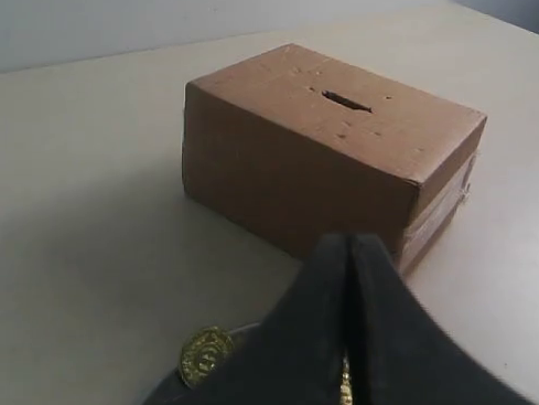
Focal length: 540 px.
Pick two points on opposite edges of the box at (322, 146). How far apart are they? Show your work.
Physical span: about 16.5 cm
Edge pixels: (285, 250), (352, 66)
Span in pixels = sqrt((352 - 285)^2 + (250 - 66)^2) = 196 px
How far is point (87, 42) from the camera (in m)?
0.646
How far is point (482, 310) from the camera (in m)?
0.390
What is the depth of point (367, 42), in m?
0.846
